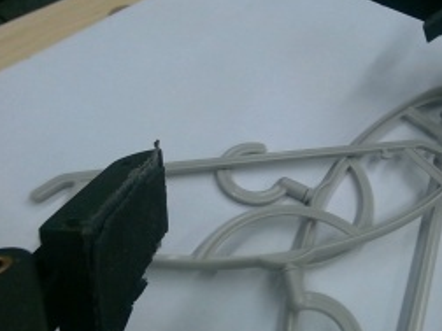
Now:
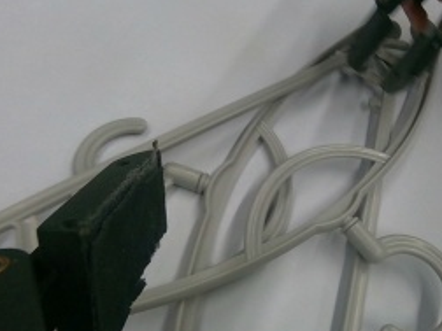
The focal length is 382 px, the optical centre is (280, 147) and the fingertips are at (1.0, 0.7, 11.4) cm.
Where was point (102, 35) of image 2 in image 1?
[232, 79]
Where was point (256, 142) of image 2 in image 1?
[347, 170]
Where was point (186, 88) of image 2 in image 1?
[295, 124]
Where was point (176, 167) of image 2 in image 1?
[289, 181]
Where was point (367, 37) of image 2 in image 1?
[435, 97]
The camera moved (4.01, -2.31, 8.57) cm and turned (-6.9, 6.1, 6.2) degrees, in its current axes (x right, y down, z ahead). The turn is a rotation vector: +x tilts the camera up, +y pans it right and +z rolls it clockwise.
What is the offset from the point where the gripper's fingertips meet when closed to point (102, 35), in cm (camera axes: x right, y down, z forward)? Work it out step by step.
Same point in image 1: (232, 79)
Lens distortion: small
Without the rotation = (232, 79) rotated by (6.9, -6.1, -6.2) degrees = (178, 37)
Shift in x = 178 − 102 = 76 px
Pixels from centre = 178 − 280 = -102 px
Depth = (focal length × move right − pixels from centre × move ahead) ÷ shift = (382 × 4.01 − (-102) × 8.57) ÷ 76 = (1531.82 − (-874.14)) ÷ 76 = 2405.96 ÷ 76 = 31.7 cm
Right of the camera ≈ -14.9 cm
Down from the camera ≈ -9.3 cm
Offset = (right, down, depth) − fingertips = (-14.9, -9.3, 31.7) − (1.0, 0.7, 11.4) = (-15.9, -10.0, 20.3) cm
Between the fingers? no
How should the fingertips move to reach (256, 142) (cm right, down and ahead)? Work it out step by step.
Same point in image 1: (347, 170)
Lens distortion: small
Without the rotation = (347, 170) rotated by (6.9, -6.1, -6.2) degrees = (305, 119)
Shift in x = 305 − 256 = 49 px
Pixels from centre = 305 − 280 = 25 px
Depth = (focal length × move right − pixels from centre × move ahead) ÷ shift = (382 × 4.01 − 25 × 8.57) ÷ 49 = (1531.82 − 214.25) ÷ 49 = 1317.57 ÷ 49 = 26.9 cm
Right of the camera = (x − centre x) × depth ÷ focal length = (256 − 280) × 26.9 ÷ 382 = -1.7 cm
Down from the camera = (y − centre y) × depth ÷ focal length = (142 − 147) × 26.9 ÷ 382 = -0.4 cm
Offset = (right, down, depth) − fingertips = (-1.7, -0.4, 26.9) − (1.0, 0.7, 11.4) = (-2.7, -1.1, 15.5) cm
Between the fingers? no
